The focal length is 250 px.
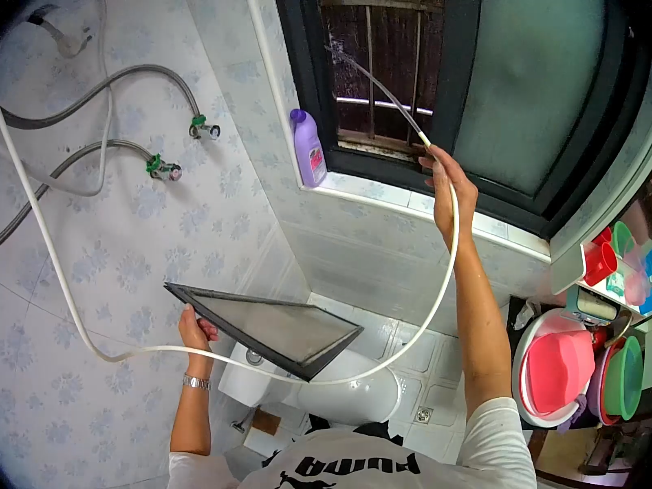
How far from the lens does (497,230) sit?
0.579m

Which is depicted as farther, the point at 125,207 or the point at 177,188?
the point at 177,188

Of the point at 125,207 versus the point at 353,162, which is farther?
the point at 353,162

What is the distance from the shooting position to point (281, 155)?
63.0cm

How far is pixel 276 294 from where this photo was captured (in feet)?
3.743

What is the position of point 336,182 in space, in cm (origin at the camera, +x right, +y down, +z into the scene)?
(3.1, -17.7, 69.7)

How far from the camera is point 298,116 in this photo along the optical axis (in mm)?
517

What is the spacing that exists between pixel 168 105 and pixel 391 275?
0.950 metres

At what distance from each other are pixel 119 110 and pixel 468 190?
58.4 cm

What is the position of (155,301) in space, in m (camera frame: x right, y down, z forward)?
(-0.410, 0.134, 0.489)

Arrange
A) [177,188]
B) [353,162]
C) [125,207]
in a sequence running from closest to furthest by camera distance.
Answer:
[125,207], [177,188], [353,162]

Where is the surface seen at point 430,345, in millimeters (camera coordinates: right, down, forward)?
(630, 596, 1324)

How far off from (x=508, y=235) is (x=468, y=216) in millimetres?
386

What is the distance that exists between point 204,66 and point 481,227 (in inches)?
31.17

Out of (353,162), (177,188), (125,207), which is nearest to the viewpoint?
(125,207)

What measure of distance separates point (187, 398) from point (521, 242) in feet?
2.875

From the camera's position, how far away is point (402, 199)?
65.0 centimetres

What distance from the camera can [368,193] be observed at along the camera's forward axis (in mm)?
672

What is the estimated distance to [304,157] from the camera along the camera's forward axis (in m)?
0.612

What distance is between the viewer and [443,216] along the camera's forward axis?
336 mm

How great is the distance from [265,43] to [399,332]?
1.550m

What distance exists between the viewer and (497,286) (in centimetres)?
69.2

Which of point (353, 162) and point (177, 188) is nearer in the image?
point (177, 188)
